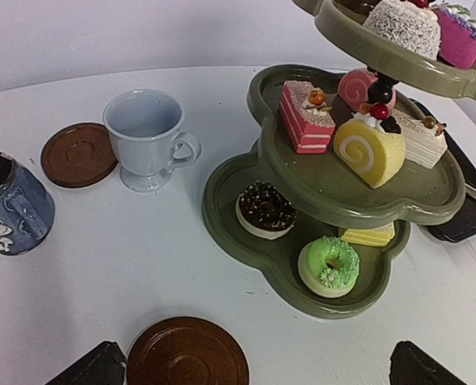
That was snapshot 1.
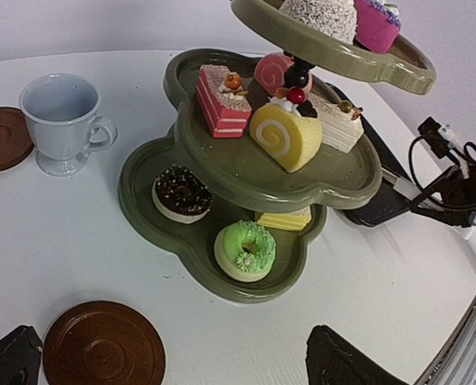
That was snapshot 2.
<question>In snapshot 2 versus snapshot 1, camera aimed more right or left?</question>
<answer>right</answer>
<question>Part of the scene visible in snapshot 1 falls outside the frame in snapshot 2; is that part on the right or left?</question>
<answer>left</answer>
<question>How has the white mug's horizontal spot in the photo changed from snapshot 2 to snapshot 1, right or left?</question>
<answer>right</answer>
